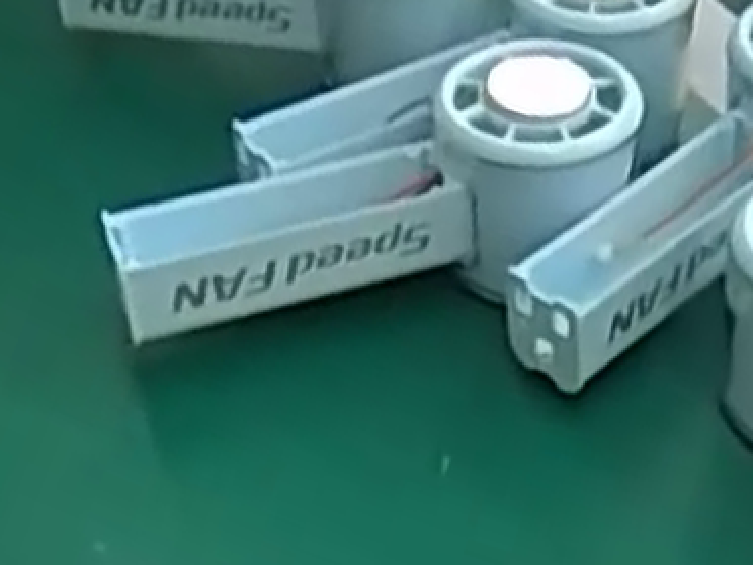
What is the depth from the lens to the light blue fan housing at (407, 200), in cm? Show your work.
Edge pixels: (130, 338), (643, 102)
Actual span parallel to the image plane ≈ 15.9 cm
Span in the image = √((643 - 130)² + (338 - 102)²) = 565 px
Focal length ≈ 1600 px
Distance = focal length · actual span / span in the image = 1600 · 15.9 / 565 = 45.0 cm
